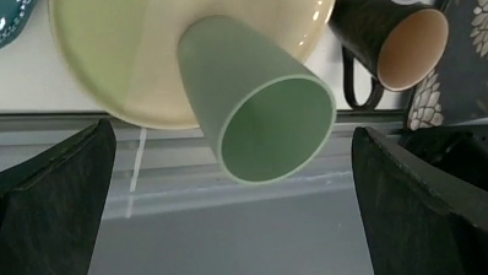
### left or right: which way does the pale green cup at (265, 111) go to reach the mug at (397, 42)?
right

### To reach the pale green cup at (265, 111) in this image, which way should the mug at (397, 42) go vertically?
down

